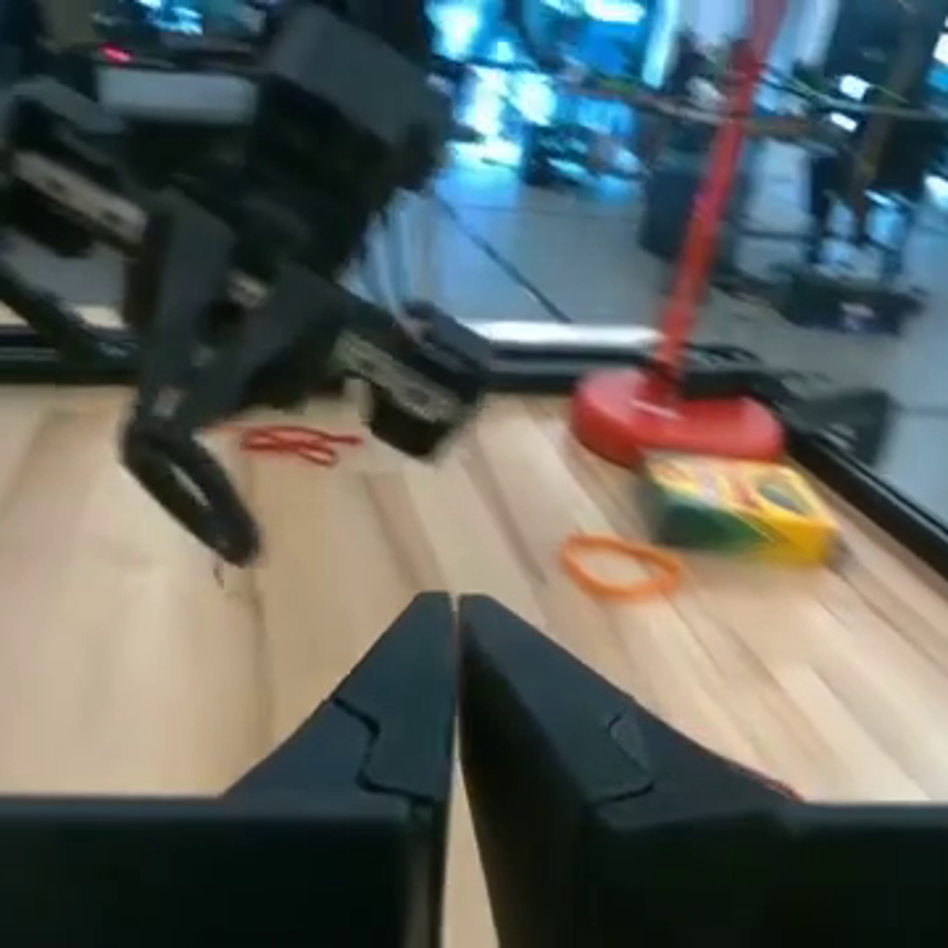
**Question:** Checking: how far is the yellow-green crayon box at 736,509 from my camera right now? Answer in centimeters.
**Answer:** 47.5 cm, roughly.

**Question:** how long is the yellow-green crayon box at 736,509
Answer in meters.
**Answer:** 0.103 m, roughly.

